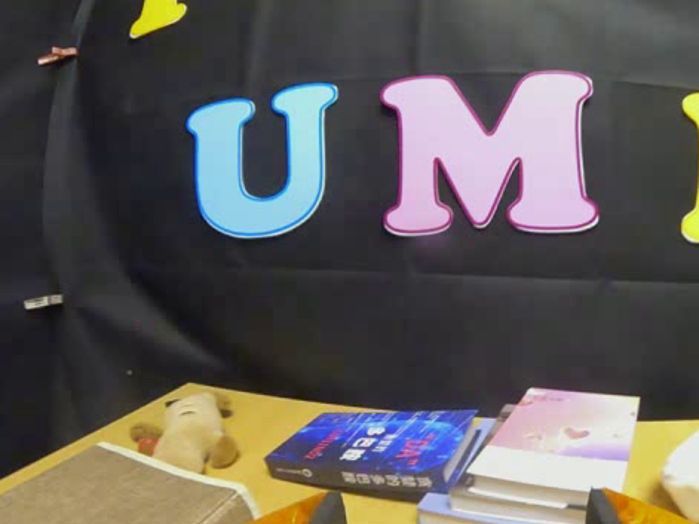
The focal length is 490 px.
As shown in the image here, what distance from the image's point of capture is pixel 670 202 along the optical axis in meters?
0.69

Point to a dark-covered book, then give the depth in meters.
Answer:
(374,450), 0.576 meters

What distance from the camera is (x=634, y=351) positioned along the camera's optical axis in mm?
737

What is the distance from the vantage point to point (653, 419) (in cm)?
73.3

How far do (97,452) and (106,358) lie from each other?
91.9 centimetres

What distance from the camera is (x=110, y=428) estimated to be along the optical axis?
858 millimetres

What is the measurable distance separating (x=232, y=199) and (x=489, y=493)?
809 millimetres

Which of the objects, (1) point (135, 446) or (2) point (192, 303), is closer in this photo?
(1) point (135, 446)

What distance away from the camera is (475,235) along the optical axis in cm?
82.2

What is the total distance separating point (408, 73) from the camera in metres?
0.83

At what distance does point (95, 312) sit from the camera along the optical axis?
1.20 metres

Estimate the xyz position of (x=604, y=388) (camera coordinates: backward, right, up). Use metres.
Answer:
(-0.765, 0.455, -0.262)

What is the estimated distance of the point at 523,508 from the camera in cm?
41.2

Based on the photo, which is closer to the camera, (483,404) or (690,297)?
(690,297)

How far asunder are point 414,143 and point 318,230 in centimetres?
26.2

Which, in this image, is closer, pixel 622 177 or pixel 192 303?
pixel 622 177

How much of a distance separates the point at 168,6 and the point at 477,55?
2.780 ft

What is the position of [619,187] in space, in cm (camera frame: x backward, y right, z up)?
(-71.6, 44.2, 15.3)
